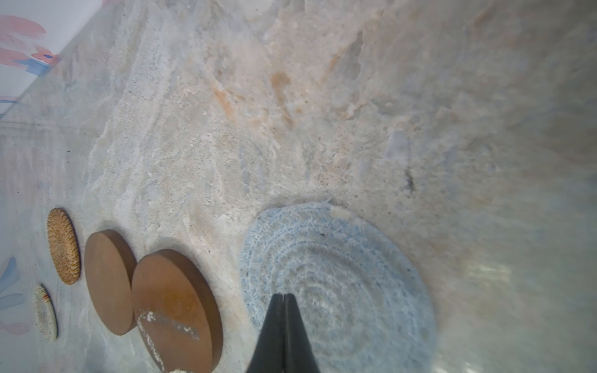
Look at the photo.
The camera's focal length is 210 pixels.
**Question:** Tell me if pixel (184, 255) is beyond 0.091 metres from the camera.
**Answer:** yes

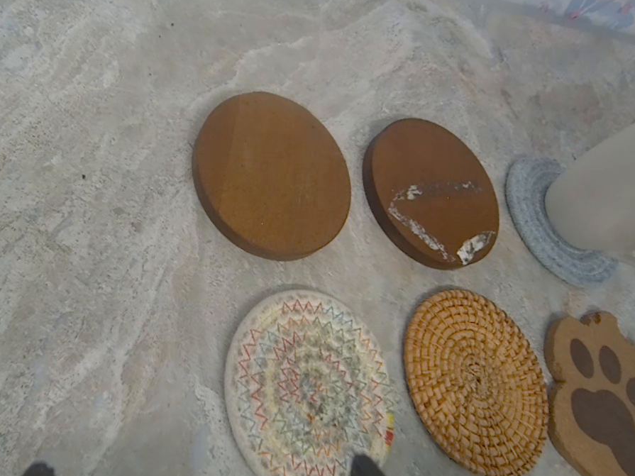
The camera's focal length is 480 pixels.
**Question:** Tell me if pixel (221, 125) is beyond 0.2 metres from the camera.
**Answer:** yes

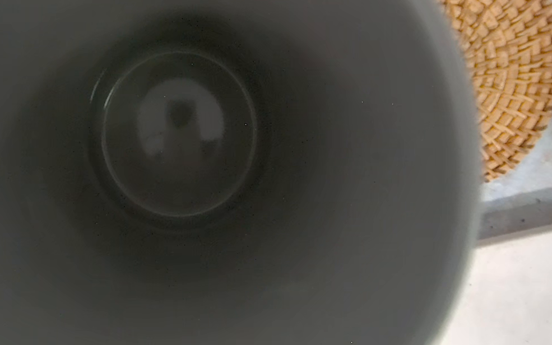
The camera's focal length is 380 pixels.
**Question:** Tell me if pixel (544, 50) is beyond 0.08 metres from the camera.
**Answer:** yes

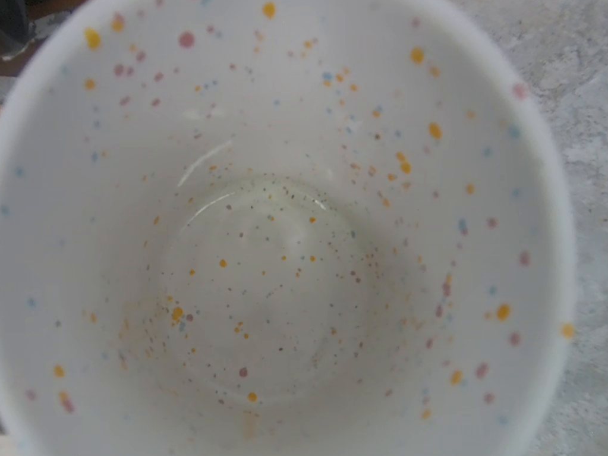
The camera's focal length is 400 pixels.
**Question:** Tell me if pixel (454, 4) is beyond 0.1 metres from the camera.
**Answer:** yes

